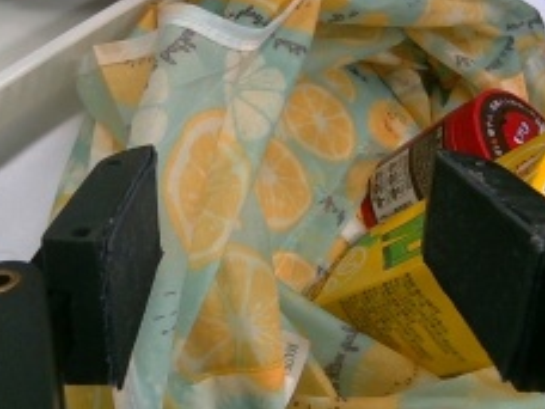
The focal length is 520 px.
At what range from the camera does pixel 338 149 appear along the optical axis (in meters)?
0.272

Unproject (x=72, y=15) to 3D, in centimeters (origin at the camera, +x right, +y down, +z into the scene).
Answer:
(-8.8, -8.3, 21.9)

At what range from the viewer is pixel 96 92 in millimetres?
171

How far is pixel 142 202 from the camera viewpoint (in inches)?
3.51

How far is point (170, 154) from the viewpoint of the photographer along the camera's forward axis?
13.6 cm

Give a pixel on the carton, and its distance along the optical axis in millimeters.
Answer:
(405, 300), 167 millimeters

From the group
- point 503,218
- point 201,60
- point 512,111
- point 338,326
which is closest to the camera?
point 503,218

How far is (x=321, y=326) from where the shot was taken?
6.83 inches

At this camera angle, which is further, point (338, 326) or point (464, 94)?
point (464, 94)

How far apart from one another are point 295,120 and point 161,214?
14.4 cm

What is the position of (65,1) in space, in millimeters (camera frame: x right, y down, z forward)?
(-92, -90, 220)

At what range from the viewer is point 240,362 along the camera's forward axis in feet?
0.498

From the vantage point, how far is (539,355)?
81 millimetres

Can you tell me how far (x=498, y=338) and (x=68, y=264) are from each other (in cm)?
6.7

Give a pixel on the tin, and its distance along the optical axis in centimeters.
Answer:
(481, 132), 21.2 centimeters

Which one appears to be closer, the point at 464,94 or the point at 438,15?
the point at 438,15

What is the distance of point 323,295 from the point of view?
0.200 meters

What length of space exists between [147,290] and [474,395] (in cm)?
10.6
